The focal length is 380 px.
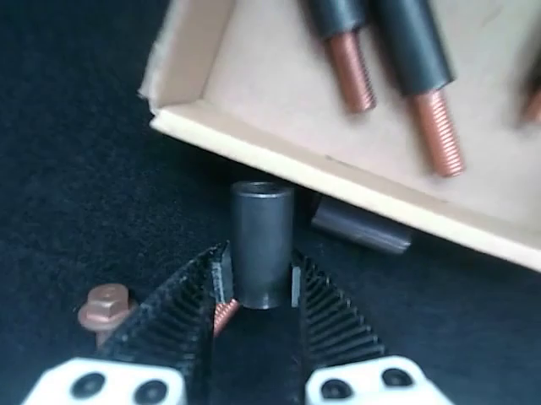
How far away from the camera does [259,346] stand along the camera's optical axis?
0.560 feet

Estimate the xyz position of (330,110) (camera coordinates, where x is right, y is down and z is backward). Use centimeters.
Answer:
(2.4, -3.5, -15.1)

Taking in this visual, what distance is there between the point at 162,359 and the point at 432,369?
0.429 feet

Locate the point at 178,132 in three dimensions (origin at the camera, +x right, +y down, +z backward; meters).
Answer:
(-0.028, -0.020, -0.119)

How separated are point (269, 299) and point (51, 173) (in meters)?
0.108

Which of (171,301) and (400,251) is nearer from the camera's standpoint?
(171,301)

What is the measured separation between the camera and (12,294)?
17.3 cm

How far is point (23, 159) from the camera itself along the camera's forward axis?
162 millimetres

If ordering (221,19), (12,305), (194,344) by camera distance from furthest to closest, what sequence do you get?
(12,305) > (221,19) > (194,344)

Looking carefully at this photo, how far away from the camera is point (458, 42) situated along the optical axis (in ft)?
0.468

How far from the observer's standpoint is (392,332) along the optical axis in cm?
16.5

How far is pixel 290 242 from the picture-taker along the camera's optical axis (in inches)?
4.87

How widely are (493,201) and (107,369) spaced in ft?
0.481

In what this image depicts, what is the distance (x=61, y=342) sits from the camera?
0.176 meters

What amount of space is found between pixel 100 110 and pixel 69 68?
0.020 m

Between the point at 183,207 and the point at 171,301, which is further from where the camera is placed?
the point at 183,207

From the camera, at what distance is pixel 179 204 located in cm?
16.1

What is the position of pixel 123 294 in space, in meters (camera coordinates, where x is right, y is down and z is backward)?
(-0.062, 0.041, -0.164)

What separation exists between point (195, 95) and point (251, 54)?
0.088 feet

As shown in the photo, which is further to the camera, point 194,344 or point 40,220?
point 40,220

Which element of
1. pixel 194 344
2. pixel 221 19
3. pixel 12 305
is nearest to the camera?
pixel 194 344

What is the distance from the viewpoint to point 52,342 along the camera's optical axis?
0.176 metres

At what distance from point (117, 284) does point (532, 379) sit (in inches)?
7.25
